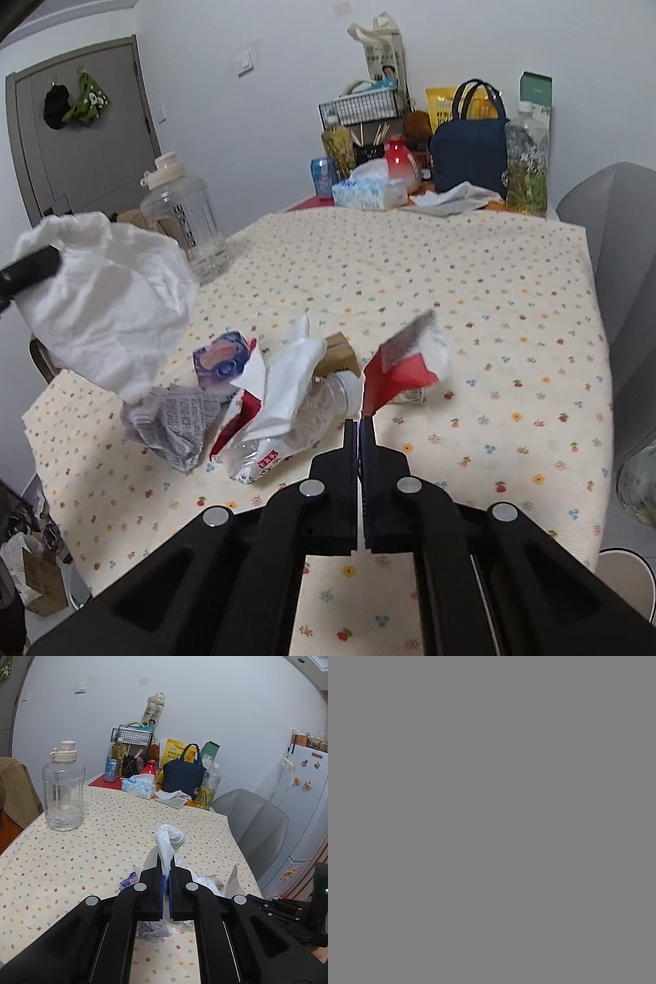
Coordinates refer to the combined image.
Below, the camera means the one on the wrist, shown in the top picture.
Query: How far from point (274, 457) is point (115, 184)?
(A) 188.5 cm (B) 287.2 cm
Result: (A)
Query: Estimate the distance between the camera and the limp white bag seen at (106, 302).
(A) 15.5 cm (B) 10.9 cm
Result: (A)
Query: Find the distance between the dotted counter seen at (505, 313) and the camera.
(A) 51.4 cm (B) 27.1 cm (C) 14.3 cm (D) 7.5 cm
Result: (B)
Query: In this picture, how far from the camera is point (274, 457)?
(A) 28.9 cm (B) 17.0 cm
Result: (B)
Query: Between the featherlight red wrapper seen at (398, 373) and point (115, 184), which is at greater depth?
(A) the featherlight red wrapper seen at (398, 373) (B) point (115, 184)
Result: (B)
Query: Is point (116, 461) further back in the scene than point (366, 492)?
(A) No (B) Yes
Result: (B)
Query: Which has the larger distance to the camera, point (532, 278) or point (114, 316)?
(A) point (114, 316) (B) point (532, 278)
Result: (B)
